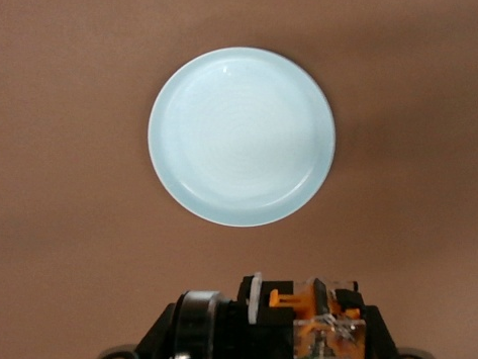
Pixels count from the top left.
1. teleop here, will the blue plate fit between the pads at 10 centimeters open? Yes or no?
no
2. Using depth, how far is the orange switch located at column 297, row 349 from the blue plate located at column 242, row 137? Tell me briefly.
Looks like 30 centimeters.
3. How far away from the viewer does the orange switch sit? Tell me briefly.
13 centimeters from the camera.
